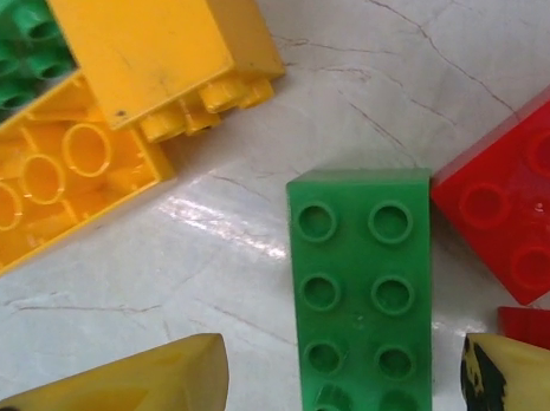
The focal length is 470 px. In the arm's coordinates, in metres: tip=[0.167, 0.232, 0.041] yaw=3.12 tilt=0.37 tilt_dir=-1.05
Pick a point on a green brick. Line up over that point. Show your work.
Green brick: at (362, 288)
Going straight down, the gripper lands at: (353, 333)
Gap right in the picture ≈ 0.002 m
Gap up in the picture ≈ 0.011 m
Picture right, in the arm's axes = (cos(yaw), sin(yaw)) = (cos(3.12), sin(3.12)) = (-1.000, 0.022)
Picture up, in the arm's axes = (-sin(yaw), cos(yaw)) = (-0.022, -1.000)
Move = gap right × picture right + gap up × picture up = 0.002 × (-1.000, 0.022) + 0.011 × (-0.022, -1.000) = (-0.002, -0.011) m
New position = tip + move = (0.167, 0.232) + (-0.002, -0.011) = (0.165, 0.221) m
Distance to move = √((-0.002)² + (-0.011)²) = 0.011 m
Already lined up (within 0.02 m)? 0.011 < 0.02, so yes
